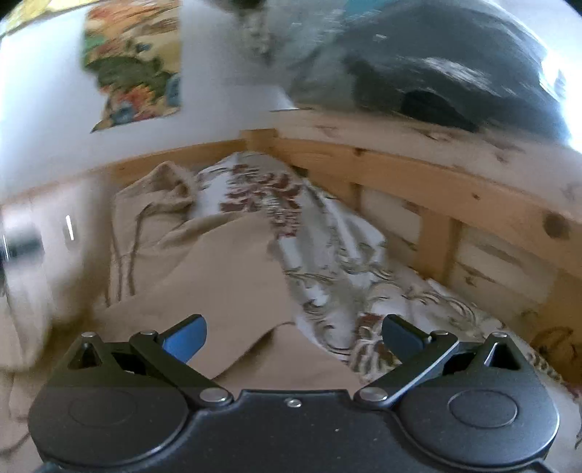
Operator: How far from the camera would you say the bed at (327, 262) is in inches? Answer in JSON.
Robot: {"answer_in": 15.5}
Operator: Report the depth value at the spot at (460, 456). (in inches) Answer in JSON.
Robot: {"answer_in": 1.2}
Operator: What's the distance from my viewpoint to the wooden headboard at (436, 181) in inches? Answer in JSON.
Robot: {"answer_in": 11.2}
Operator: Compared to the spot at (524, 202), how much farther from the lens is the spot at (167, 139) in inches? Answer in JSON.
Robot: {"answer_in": 15.6}
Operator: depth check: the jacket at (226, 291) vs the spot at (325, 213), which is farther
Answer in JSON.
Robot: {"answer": "spot at (325, 213)"}
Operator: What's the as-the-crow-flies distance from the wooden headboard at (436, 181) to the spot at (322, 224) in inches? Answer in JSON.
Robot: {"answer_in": 8.3}
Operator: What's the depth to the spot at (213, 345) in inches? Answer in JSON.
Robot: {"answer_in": 11.4}
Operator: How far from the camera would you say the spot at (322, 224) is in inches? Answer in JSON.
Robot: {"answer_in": 17.7}
